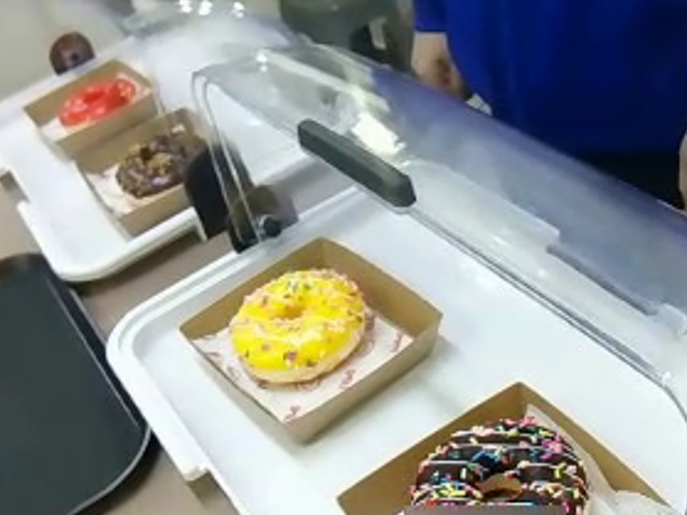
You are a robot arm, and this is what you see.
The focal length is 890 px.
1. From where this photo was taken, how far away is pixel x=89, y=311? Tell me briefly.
Pixel x=89, y=311 sits about 69.6 centimetres away.
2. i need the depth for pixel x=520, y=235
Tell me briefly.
The depth is 38.0 centimetres.
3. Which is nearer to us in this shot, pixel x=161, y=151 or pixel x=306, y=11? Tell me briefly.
That would be pixel x=161, y=151.
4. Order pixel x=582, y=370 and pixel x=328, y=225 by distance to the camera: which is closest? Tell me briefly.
I'd say pixel x=582, y=370.
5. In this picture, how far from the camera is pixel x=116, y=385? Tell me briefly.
It's about 63.0 centimetres away.
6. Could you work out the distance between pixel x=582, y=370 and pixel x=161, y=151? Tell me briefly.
~47.2 centimetres
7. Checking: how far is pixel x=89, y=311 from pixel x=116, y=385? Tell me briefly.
Somewhere around 9.1 centimetres.
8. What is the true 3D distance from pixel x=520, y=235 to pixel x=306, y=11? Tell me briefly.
225.6 centimetres or so.
